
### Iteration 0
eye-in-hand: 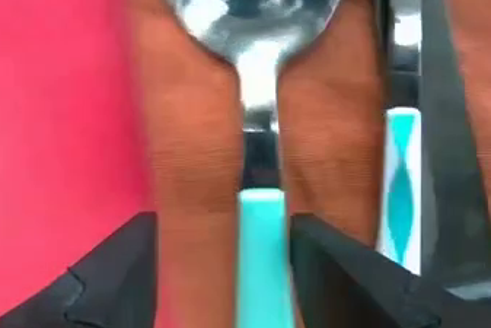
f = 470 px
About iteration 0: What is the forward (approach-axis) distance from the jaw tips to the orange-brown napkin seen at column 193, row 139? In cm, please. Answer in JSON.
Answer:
{"answer_cm": 1.3}

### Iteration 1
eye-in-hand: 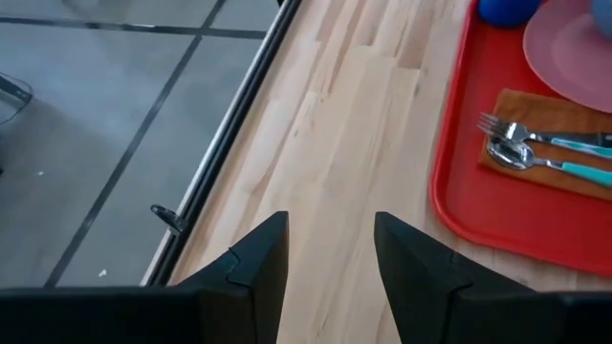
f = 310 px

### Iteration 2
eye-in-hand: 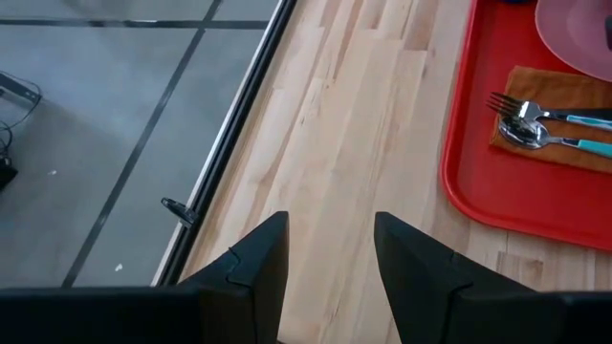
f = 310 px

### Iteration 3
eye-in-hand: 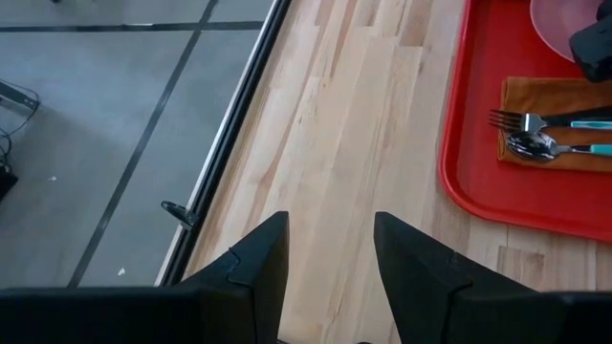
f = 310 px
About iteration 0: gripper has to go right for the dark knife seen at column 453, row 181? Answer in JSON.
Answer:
{"answer": true}
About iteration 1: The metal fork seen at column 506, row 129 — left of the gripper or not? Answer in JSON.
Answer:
{"answer": false}
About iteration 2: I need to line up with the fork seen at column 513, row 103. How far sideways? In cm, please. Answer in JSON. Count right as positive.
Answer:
{"right_cm": 25.5}
